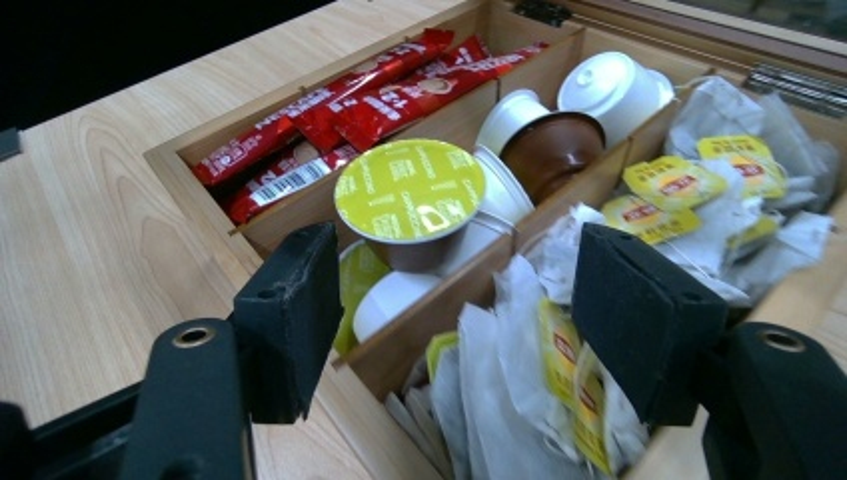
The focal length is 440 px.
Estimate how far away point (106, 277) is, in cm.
24.9
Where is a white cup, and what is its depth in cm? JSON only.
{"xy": [612, 91], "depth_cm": 19.4}
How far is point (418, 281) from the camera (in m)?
0.154
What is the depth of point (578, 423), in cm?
11.0
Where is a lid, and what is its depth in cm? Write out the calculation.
Pixel: (410, 189)
Opposite edges: (336, 192), (484, 192)
Size in the image = 484 - 336 = 148 px
Actual size ≈ 5.2 cm
Depth = focal length × actual size / size in the image = 440 × 5.2 / 148 = 15.5 cm
